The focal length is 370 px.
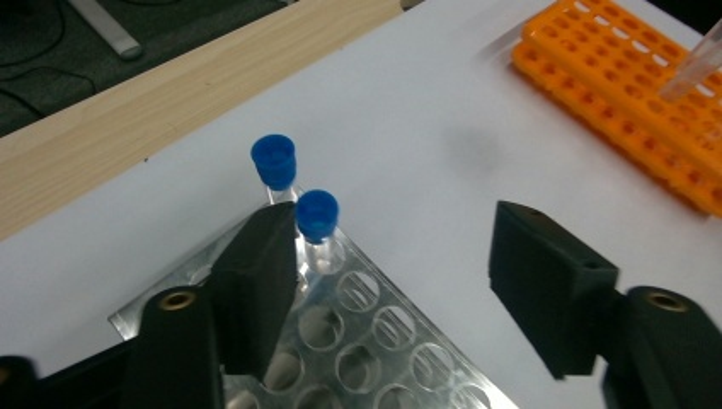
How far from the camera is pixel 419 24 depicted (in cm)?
38.4

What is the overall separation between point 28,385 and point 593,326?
0.096 meters

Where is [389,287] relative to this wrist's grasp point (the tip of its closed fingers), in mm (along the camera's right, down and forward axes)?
(4, 32, 63)

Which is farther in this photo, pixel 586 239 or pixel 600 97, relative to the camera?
pixel 600 97

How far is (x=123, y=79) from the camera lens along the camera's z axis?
1.099 metres

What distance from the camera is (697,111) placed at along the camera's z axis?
12.41 inches

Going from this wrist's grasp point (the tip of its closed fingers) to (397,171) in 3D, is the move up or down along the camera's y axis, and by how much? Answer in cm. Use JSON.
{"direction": "up", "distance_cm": 3.4}

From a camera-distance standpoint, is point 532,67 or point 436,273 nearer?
point 436,273

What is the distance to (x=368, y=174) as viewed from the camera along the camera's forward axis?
291 mm

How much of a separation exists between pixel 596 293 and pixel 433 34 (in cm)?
36.7

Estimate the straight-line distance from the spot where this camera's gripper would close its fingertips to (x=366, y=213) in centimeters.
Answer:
16.2

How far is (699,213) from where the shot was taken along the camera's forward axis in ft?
1.069

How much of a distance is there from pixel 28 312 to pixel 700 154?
48.3 cm

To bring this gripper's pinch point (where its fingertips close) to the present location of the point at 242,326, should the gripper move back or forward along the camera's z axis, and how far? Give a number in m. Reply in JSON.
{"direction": "back", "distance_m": 0.044}

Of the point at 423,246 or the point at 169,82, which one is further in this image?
the point at 169,82

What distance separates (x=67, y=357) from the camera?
20.6cm

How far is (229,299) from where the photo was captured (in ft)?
0.224

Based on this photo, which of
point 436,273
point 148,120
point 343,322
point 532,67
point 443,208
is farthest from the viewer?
point 532,67

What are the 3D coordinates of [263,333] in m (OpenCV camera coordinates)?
(-0.019, 0.025, 0.073)

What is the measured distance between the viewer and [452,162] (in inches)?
12.17

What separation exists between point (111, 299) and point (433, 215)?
0.221 metres

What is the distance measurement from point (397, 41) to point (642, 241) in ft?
0.927

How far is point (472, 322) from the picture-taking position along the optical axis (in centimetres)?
25.0

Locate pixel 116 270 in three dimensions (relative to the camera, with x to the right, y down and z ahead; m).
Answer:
(-0.154, 0.041, 0.230)

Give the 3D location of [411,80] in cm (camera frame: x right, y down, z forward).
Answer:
(4.7, -11.6, 34.5)

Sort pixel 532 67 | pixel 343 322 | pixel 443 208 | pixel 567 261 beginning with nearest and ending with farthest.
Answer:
pixel 567 261 < pixel 343 322 < pixel 443 208 < pixel 532 67

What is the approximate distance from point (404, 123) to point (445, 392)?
22.1cm
